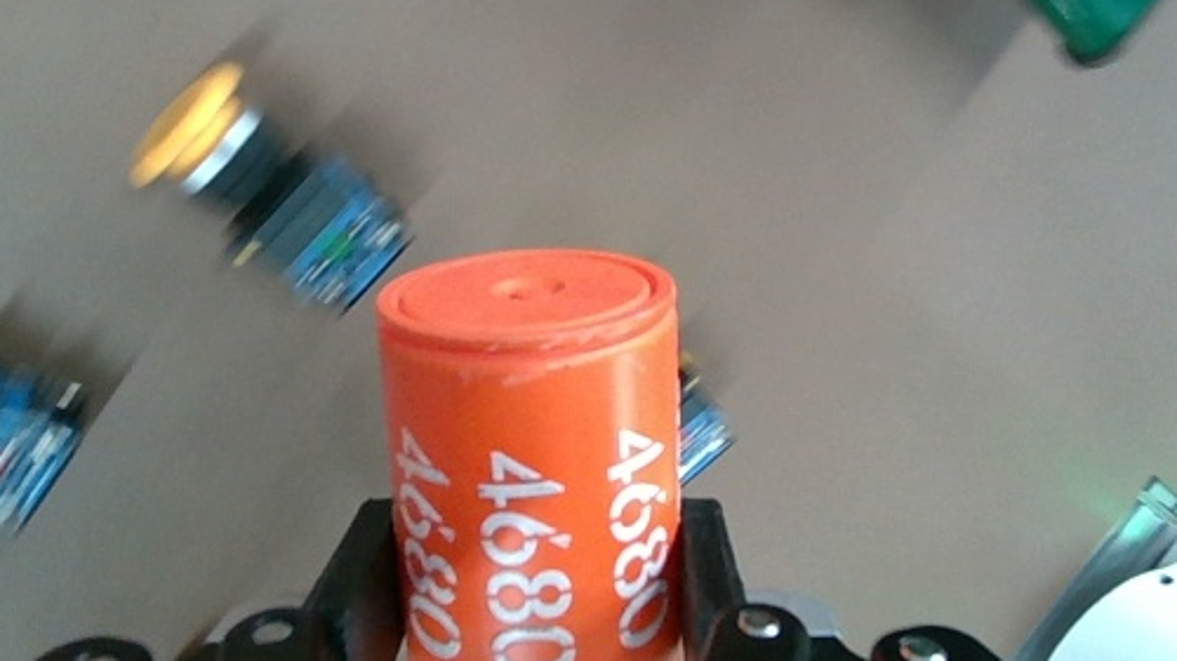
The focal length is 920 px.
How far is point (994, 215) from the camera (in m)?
0.420
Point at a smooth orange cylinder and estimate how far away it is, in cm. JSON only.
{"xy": [528, 476], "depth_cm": 12.2}
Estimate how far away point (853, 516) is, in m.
0.448
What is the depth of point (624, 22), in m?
0.326
